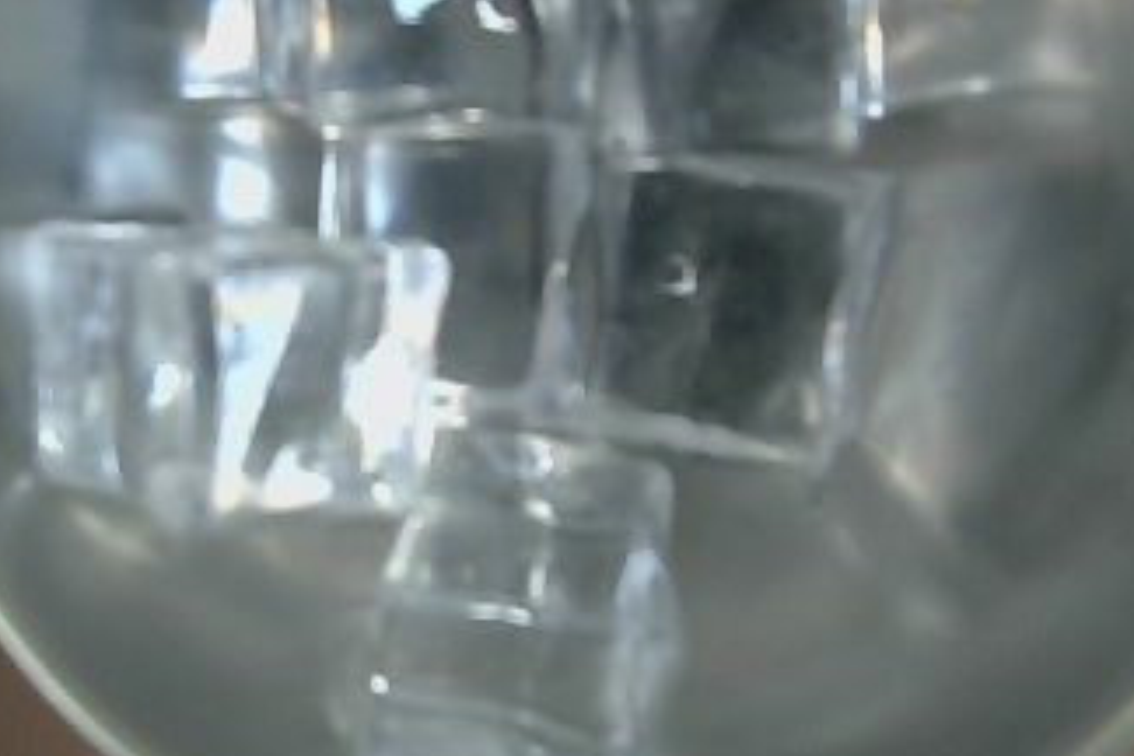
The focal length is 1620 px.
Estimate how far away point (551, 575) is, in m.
0.10
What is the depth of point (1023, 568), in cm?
11.4
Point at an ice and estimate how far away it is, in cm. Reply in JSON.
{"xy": [519, 652], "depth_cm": 9.4}
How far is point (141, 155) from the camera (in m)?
0.11
